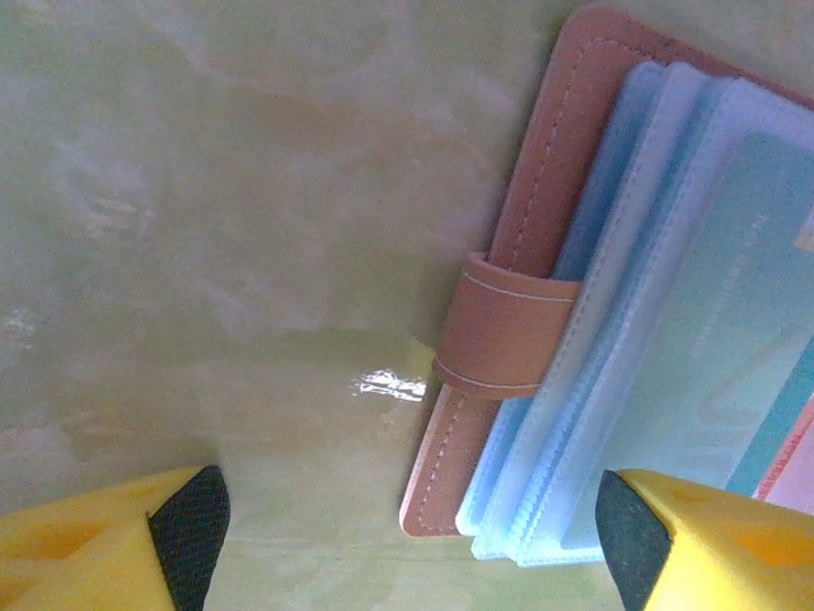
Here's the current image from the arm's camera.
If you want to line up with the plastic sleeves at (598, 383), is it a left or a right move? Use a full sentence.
Aligning the TCP with the plastic sleeves at (598, 383) requires a shift to the right.
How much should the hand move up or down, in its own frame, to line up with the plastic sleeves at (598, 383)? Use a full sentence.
According to the wrist camera, the plastic sleeves at (598, 383) sit relative to the claw's center line at 1.9 cm up.
